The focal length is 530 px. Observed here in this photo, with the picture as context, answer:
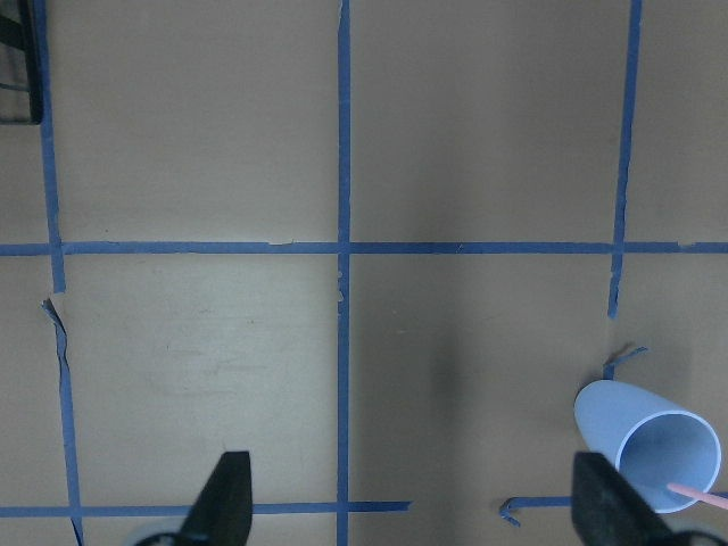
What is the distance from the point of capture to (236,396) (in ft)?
1.53

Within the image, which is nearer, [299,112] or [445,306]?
[299,112]

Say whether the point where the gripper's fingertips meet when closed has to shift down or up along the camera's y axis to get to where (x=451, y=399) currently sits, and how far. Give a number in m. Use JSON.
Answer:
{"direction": "down", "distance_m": 0.055}

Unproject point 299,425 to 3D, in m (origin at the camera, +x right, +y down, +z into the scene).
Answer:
(-0.060, 0.136, 0.474)

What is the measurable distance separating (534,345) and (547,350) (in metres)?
0.01

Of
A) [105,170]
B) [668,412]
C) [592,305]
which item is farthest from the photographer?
[592,305]

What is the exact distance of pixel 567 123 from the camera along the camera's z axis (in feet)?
1.47

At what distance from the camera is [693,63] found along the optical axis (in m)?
0.45

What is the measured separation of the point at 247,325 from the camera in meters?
0.46

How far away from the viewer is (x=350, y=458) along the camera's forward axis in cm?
48.1

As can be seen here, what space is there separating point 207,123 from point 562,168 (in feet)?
0.99

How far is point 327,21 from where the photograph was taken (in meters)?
0.43

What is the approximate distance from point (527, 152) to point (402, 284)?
0.509 feet

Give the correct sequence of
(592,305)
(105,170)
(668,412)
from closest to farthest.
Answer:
1. (668,412)
2. (105,170)
3. (592,305)

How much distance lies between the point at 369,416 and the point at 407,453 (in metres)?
0.05

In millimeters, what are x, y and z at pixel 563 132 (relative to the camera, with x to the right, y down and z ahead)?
(167, -121, 449)

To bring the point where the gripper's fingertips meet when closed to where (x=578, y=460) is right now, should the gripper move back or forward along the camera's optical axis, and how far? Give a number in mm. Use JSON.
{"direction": "back", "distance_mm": 18}

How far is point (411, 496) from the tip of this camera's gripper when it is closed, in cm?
36.1

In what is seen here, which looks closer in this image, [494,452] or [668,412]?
[668,412]

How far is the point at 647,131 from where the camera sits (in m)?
0.45

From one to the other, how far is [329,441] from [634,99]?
0.40 metres

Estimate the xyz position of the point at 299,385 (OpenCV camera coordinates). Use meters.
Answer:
(-0.060, 0.098, 0.469)

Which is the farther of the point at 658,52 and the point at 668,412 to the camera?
the point at 658,52

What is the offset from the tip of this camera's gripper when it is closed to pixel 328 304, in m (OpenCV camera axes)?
(-0.046, -0.032, 0.300)

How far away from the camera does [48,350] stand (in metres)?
0.46

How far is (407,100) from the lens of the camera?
1.442 ft

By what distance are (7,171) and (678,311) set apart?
59.0cm
